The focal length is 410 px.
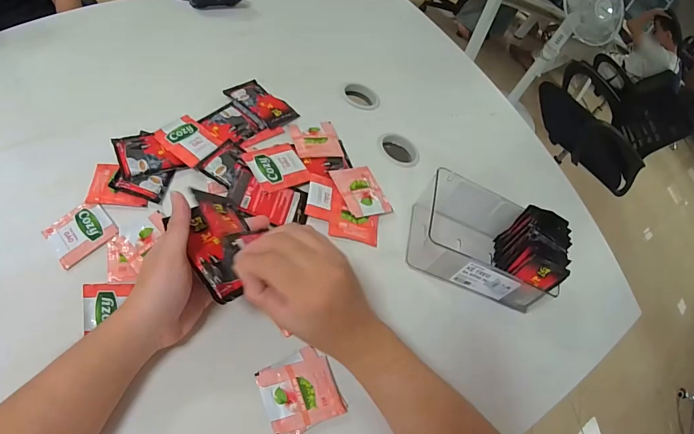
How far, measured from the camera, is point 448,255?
50.9 centimetres

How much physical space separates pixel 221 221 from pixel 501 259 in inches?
14.66

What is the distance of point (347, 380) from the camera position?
408mm

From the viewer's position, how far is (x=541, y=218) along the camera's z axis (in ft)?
1.608

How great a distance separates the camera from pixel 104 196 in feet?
1.353

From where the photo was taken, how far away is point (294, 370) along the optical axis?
14.82 inches

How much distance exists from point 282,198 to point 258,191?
3.0 cm

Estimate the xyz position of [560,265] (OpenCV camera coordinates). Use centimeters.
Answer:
(27.6, 5.1, 47.2)

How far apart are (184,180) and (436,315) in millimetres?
346

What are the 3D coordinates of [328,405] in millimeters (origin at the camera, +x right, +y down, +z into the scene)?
(-14, 181, 366)

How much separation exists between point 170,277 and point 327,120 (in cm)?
36.7

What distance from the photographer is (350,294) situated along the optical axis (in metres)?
0.324

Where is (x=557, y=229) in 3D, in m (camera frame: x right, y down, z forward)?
(0.282, 0.006, 0.493)

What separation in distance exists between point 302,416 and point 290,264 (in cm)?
16.1

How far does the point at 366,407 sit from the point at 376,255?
185 millimetres

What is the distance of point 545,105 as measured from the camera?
1.603m

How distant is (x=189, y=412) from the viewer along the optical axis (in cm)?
32.5

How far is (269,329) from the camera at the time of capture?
1.290 feet
